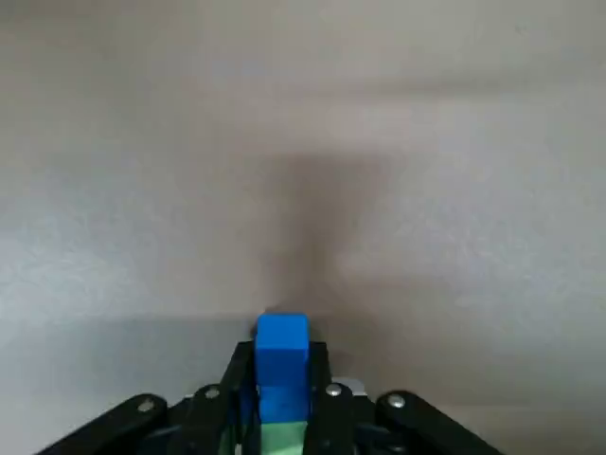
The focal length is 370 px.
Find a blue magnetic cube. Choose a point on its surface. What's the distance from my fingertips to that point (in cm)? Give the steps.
Where the fingertips would meet: at (284, 357), depth: about 15.6 cm
Blue magnetic cube: at (282, 334), depth: about 13.8 cm
Forward = object depth - fingertip depth = 13.8 - 15.6 = -1.8 cm
Right of the fingertips: about 0.0 cm
Down from the fingertips: about -1.5 cm
Straight-line distance = sqrt(forward^2 + right^2 + down^2) = sqrt((-1.8)^2 + 0.0^2 + (-1.5)^2) = 2.3 cm
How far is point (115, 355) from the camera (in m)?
0.161
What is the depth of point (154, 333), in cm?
15.6
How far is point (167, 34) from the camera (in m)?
0.116
